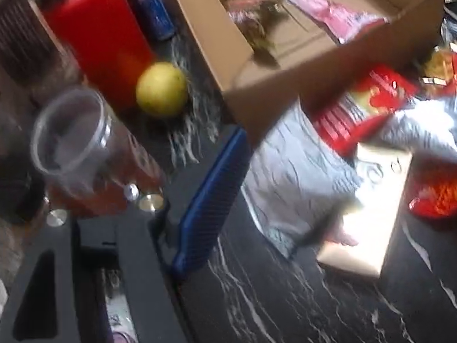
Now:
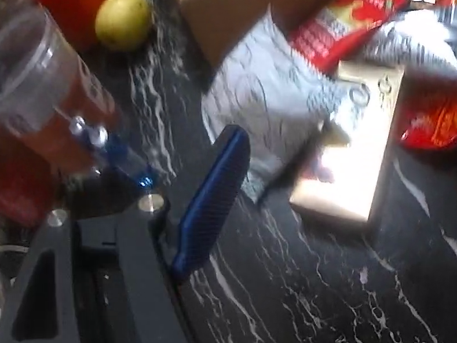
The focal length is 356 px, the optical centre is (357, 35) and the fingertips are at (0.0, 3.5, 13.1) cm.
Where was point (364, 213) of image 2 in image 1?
[377, 266]
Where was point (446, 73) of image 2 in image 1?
[449, 156]
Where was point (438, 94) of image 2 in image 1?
[441, 171]
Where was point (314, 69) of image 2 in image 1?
[338, 155]
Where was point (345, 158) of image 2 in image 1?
[361, 219]
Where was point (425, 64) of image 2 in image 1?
[431, 147]
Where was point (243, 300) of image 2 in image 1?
[274, 335]
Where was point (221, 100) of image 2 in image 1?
[259, 177]
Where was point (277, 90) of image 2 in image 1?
[308, 174]
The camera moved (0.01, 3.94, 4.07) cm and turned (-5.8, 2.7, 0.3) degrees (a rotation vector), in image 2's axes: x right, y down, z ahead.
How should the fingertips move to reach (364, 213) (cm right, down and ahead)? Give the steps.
Same point in image 1: (377, 266)
Lens distortion: too large to triangulate
Depth ≈ 16.5 cm
Right of the camera ≈ 0.4 cm
Down from the camera ≈ 9.0 cm
From the fingertips = (right, down, depth) - fingertips = (0.4, 9.0, 16.5) - (0.0, 3.5, 13.1) = (0.4, 5.5, 3.4) cm
Between the fingers? no
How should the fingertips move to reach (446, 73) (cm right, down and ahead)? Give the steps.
Same point in image 1: (449, 156)
Lens distortion: too large to triangulate
Depth ≈ 21.0 cm
Right of the camera ≈ 5.4 cm
Down from the camera ≈ 2.3 cm
From the fingertips = (right, down, depth) - fingertips = (5.4, 2.3, 21.0) - (0.0, 3.5, 13.1) = (5.4, -1.2, 7.9) cm
Between the fingers? no
